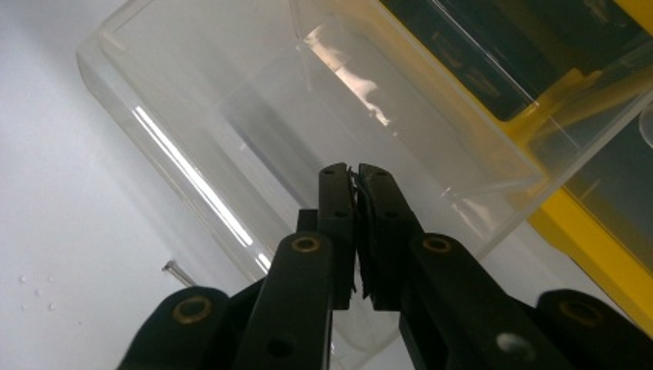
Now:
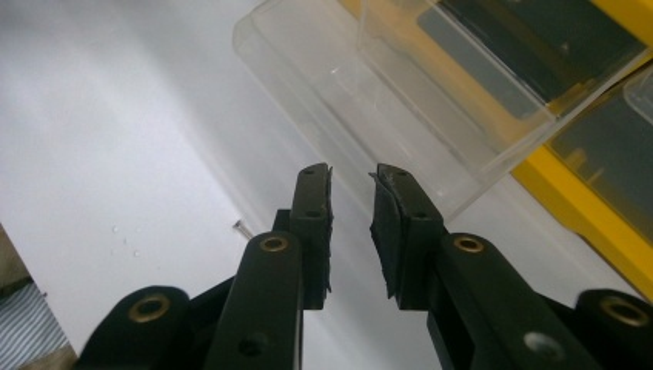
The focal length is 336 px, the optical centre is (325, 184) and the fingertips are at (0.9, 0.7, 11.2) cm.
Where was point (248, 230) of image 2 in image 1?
[181, 271]
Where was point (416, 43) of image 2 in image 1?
[374, 25]
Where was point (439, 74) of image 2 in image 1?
[404, 62]
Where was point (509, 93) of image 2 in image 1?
[489, 86]
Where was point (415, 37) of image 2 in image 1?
[371, 17]
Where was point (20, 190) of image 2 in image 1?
out of view
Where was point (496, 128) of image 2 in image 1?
[474, 130]
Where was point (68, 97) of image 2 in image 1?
out of view
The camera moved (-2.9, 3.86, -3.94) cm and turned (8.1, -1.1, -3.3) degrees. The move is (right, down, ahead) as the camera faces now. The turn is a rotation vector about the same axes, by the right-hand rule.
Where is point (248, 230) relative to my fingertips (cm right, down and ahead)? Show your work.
Same point in image 1: (181, 271)
Lens distortion: small
Corrected for the turn = (181, 271) rotated by (-8.1, 1.1, 3.3) degrees = (176, 314)
Shift in y = 314 - 230 = 84 px
Pixels from centre = 314 - 184 = 130 px
Depth = (focal length × move down - pixels from centre × move ahead) / shift = (336 × 3.86 - 130 × (-3.94)) / 84 = (1296.96 - (-512.2)) / 84 = 1809.16 / 84 = 21.5 cm
Right of the camera = (x - centre x) × depth / focal length = (248 - 325) × 21.5 / 336 = -4.9 cm
Down from the camera = (y - centre y) × depth / focal length = (230 - 184) × 21.5 / 336 = 2.9 cm
From the fingertips = (right, down, depth) - fingertips = (-4.9, 2.9, 21.5) - (0.9, 0.7, 11.2) = (-5.8, 2.2, 10.3) cm
Would closing now pinch that exact spot? no
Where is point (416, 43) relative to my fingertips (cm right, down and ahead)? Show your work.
Same point in image 1: (374, 25)
Lens distortion: small
Corrected for the turn = (374, 25) rotated by (-8.1, 1.1, 3.3) degrees = (385, 82)
Shift in y = 82 - 43 = 39 px
Pixels from centre = 82 - 184 = -102 px
Depth = (focal length × move down - pixels from centre × move ahead) / shift = (336 × 3.86 - (-102) × (-3.94)) / 39 = (1296.96 - 401.88) / 39 = 895.08 / 39 = 23.0 cm
Right of the camera = (x - centre x) × depth / focal length = (416 - 325) × 23.0 / 336 = 6.2 cm
Down from the camera = (y - centre y) × depth / focal length = (43 - 184) × 23.0 / 336 = -9.7 cm
From the fingertips = (right, down, depth) - fingertips = (6.2, -9.7, 23.0) - (0.9, 0.7, 11.2) = (5.3, -10.4, 11.8) cm
Would closing now pinch that exact spot? no
